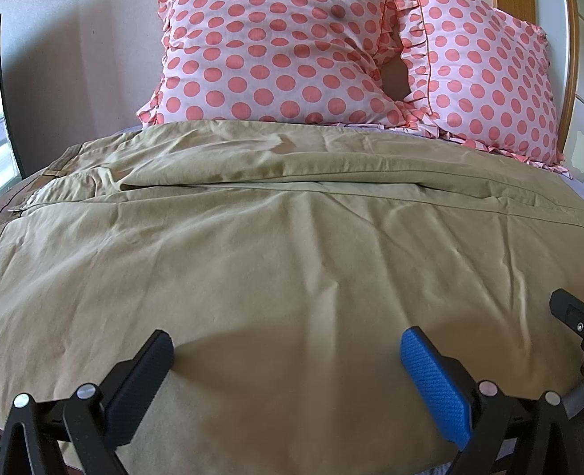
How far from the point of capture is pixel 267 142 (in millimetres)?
320

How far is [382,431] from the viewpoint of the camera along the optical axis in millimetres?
81

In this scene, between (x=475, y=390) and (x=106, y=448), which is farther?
(x=475, y=390)

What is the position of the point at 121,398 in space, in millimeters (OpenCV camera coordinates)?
(-51, 47, 59)

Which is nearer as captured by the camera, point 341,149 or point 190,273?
point 190,273

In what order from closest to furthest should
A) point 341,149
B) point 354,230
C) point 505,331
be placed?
point 505,331 < point 354,230 < point 341,149

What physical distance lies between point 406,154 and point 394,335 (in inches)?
10.50

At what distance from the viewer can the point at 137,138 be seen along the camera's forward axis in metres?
0.374

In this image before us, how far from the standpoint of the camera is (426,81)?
0.431m

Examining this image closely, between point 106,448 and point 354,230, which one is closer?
point 106,448

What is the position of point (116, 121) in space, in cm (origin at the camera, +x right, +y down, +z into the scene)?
(-46.7, -32.2, 57.5)

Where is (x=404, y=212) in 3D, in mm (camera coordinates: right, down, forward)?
(89, -21, 204)

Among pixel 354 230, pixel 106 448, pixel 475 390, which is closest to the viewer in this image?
pixel 106 448

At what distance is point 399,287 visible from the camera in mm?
143

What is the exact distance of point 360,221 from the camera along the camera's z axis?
0.193m

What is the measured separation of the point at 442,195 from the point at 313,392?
0.711ft

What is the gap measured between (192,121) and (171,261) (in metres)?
0.311

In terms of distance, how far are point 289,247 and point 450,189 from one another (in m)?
0.181

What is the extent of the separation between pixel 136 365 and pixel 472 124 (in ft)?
1.811

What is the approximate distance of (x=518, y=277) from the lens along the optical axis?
0.145m

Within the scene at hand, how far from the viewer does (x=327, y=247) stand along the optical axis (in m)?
0.170

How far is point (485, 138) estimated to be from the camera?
394 mm

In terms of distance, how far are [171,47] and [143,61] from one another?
0.613ft
